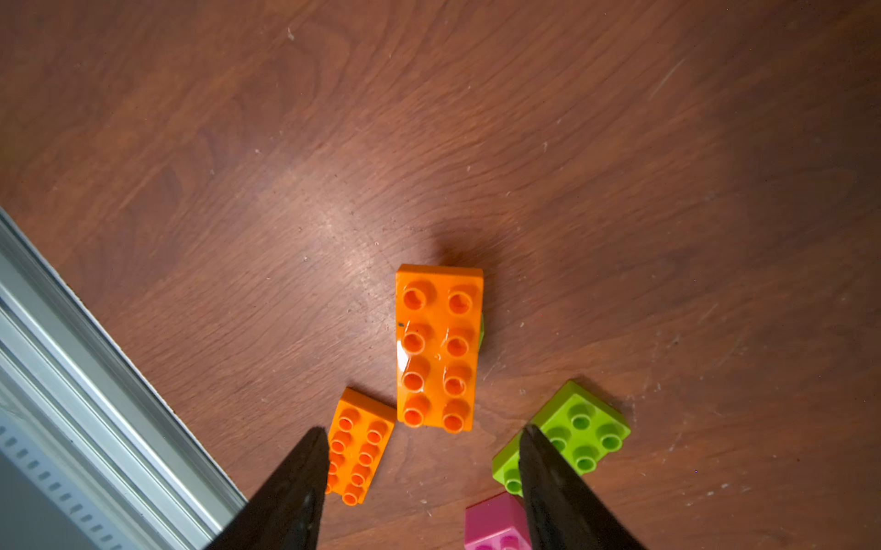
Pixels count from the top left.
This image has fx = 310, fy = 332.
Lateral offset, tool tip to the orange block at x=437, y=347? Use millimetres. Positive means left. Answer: -3
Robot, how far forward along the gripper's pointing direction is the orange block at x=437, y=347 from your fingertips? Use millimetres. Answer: 30
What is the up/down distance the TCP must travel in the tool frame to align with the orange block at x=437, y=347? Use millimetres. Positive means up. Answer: 11
